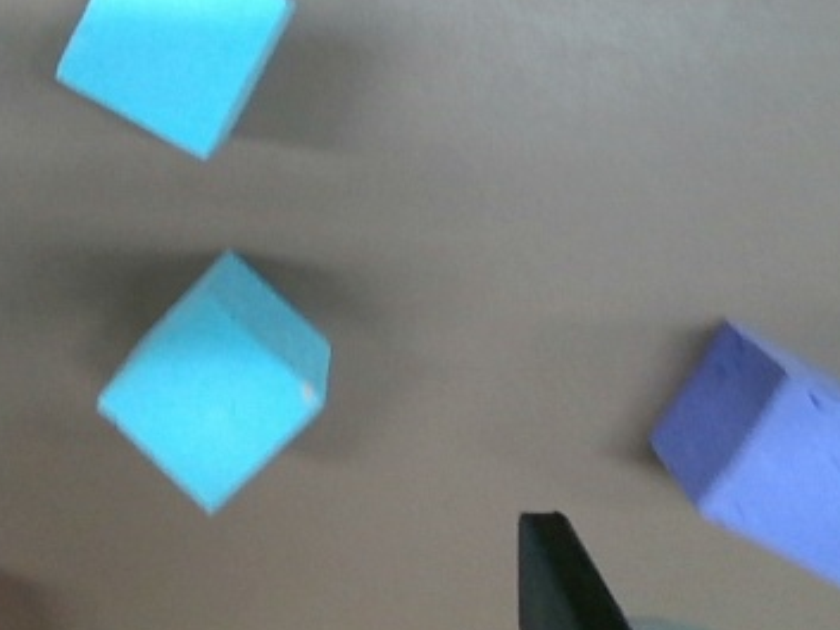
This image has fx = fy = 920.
Lateral offset, tool tip to the cyan cube near column 222, row 379? A rough figure will do.
-> left 2 centimeters
What is the projected distance from the fingertips to the cyan block near column 174, row 39 along the approach direction?
A: 39 centimeters B: 62 centimeters C: 16 centimeters D: 25 centimeters
-> C
How far ahead of your fingertips is the cyan cube near column 222, row 379, counting only the way the gripper faces?
A: 16 centimeters B: 48 centimeters C: 28 centimeters D: 83 centimeters
-> A
To get the tool pointing straight at the cyan block near column 174, row 39, which way do I go and by how much?
A: left 3 centimeters; up 9 centimeters B: right 3 centimeters; up 9 centimeters C: right 3 centimeters; down 9 centimeters D: left 3 centimeters; down 9 centimeters
-> A
